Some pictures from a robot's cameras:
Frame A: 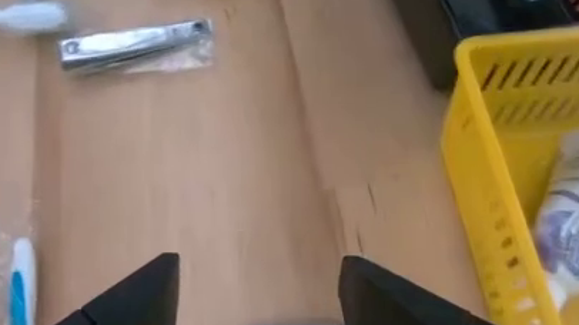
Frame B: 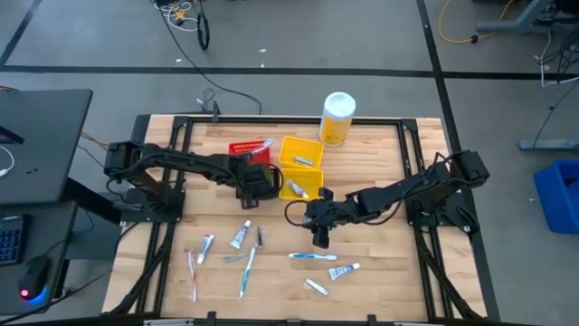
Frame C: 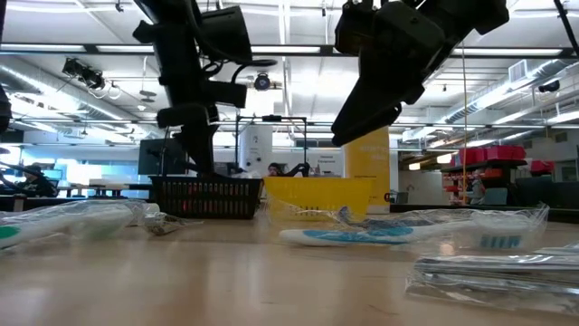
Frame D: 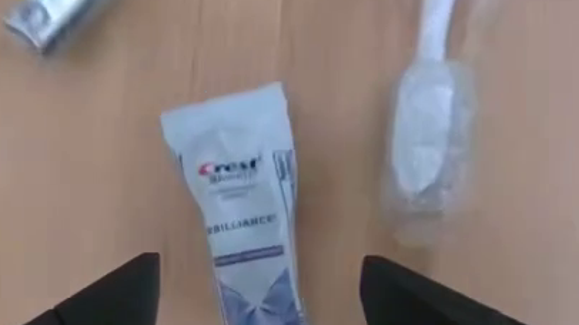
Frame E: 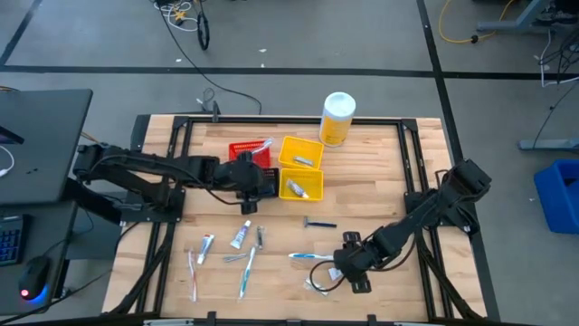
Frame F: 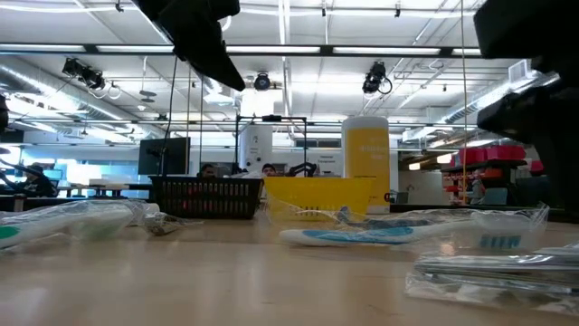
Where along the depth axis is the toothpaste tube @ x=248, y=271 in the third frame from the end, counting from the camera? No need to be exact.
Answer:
4 in.
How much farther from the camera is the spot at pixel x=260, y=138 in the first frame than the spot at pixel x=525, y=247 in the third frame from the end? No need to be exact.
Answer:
4 in.
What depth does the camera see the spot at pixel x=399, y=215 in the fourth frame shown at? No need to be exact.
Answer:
5 in.
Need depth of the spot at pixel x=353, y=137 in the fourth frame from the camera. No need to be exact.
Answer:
5 in.
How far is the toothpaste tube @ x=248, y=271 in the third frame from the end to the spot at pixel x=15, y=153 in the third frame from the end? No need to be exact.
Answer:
3 in.
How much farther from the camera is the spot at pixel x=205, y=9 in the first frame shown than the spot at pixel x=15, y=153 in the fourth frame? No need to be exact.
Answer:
5 in.
